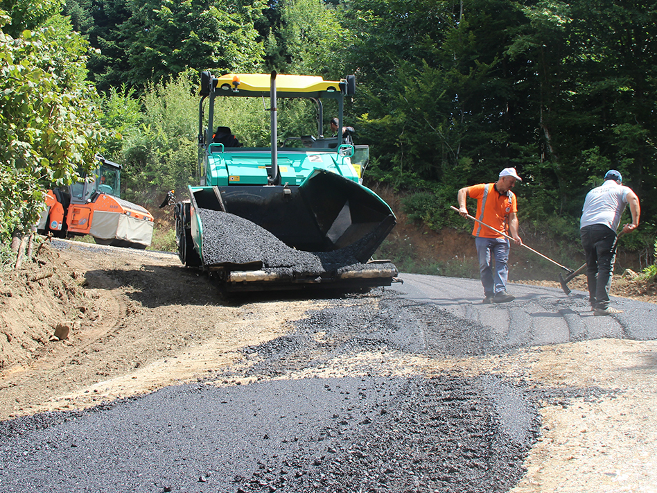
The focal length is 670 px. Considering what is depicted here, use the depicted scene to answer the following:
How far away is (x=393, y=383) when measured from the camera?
4413 millimetres

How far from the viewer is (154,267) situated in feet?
35.8

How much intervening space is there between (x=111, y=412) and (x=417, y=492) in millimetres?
2093

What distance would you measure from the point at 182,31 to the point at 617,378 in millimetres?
30455

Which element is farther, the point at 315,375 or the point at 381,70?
the point at 381,70

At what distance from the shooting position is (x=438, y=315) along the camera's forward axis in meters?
6.72

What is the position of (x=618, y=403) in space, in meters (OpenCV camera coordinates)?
(1.66, 0.90, 3.81)

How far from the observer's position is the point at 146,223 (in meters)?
16.7

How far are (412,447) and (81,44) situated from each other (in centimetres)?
840

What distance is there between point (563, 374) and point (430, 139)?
1494cm

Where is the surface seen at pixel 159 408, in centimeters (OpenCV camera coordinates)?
(-104, 100, 407)

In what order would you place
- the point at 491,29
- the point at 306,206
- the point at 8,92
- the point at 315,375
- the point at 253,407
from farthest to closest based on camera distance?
the point at 491,29, the point at 306,206, the point at 8,92, the point at 315,375, the point at 253,407

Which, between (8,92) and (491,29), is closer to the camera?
(8,92)

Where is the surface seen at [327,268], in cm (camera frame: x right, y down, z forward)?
(-1, 27, 799)

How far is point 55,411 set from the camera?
4161mm

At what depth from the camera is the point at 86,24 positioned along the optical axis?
40.0 metres

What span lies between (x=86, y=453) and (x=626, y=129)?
48.4ft

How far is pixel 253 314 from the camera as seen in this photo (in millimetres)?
7263

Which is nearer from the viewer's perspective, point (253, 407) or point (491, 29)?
point (253, 407)

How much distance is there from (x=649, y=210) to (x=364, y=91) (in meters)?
8.59

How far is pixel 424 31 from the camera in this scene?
65.2 feet

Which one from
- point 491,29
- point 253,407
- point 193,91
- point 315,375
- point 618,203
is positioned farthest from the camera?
point 193,91

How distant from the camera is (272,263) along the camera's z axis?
25.7ft
